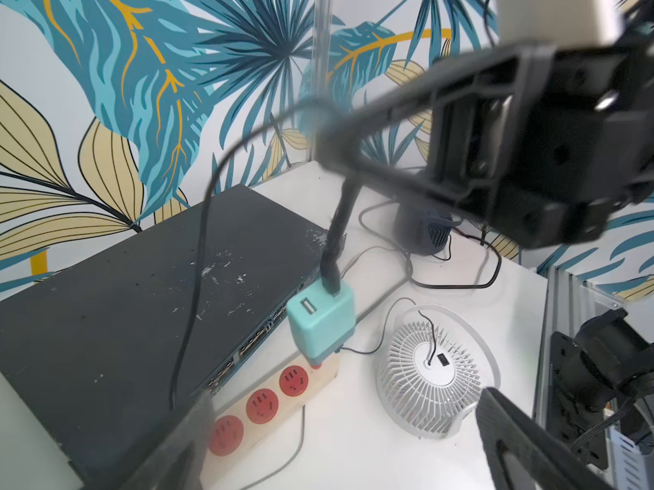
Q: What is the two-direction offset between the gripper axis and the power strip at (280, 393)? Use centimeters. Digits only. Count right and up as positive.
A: [-8, -22]
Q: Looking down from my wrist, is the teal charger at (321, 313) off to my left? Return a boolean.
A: true
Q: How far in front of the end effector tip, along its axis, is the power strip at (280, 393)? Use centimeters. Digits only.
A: 16
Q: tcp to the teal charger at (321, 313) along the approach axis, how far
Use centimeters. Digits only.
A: 6
